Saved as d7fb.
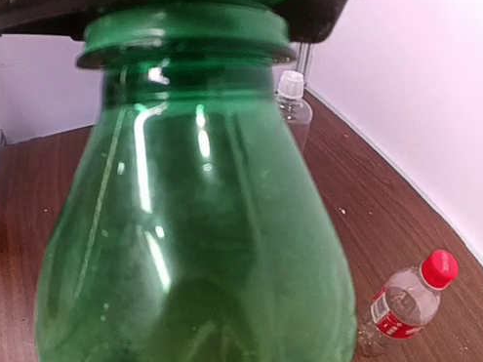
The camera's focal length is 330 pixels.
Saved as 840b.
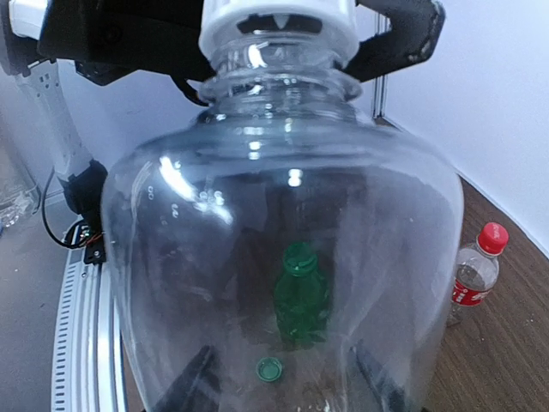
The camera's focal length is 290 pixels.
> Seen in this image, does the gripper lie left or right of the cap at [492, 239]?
Left
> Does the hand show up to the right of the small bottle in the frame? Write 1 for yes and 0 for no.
0
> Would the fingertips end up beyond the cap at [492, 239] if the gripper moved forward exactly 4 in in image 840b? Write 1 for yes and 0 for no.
0
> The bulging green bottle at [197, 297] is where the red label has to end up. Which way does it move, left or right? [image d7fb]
Left
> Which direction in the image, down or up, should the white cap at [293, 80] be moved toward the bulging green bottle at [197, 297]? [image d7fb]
Down
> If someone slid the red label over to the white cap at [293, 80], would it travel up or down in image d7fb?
Up
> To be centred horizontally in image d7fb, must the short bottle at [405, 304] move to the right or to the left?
Left
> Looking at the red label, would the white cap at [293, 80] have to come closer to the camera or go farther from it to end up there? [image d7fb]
Closer
